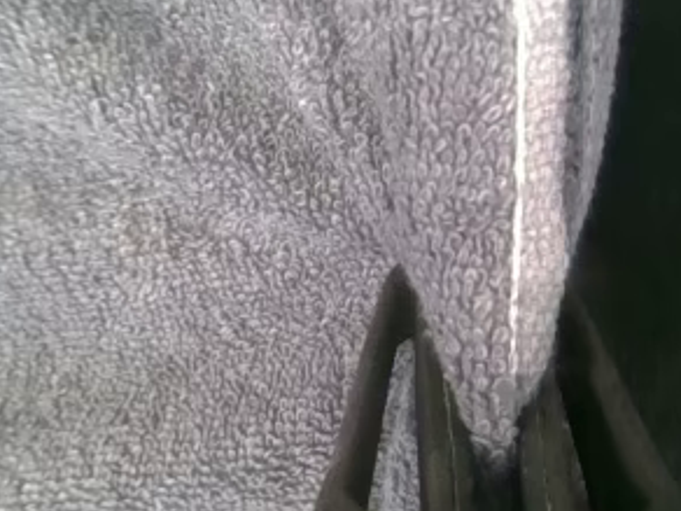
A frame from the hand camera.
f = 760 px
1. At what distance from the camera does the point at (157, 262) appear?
Estimated at 14.7 centimetres.
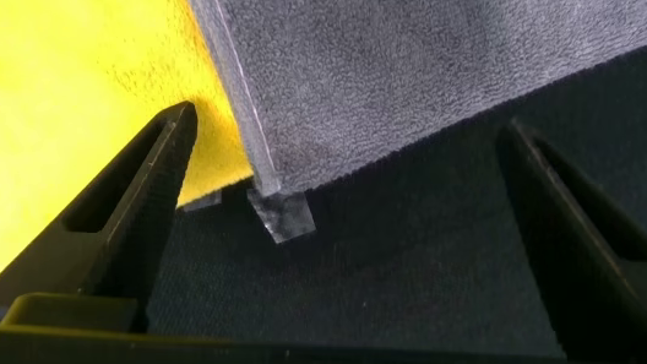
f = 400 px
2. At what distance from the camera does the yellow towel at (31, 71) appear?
Estimated at 10.7 centimetres.
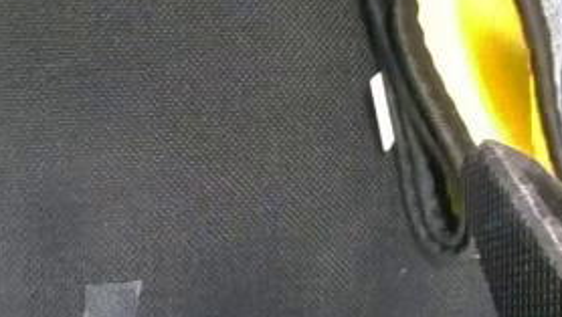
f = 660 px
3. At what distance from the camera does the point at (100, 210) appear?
Estimated at 19.7 centimetres.
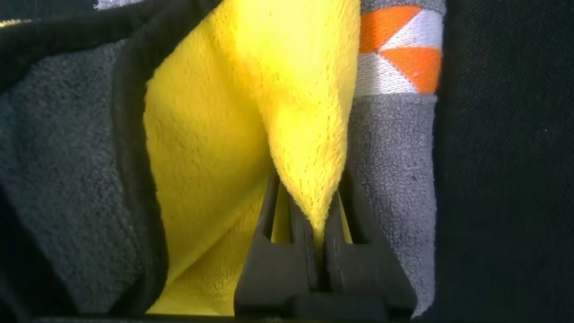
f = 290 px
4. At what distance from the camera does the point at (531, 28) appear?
Estimated at 13.6 centimetres.
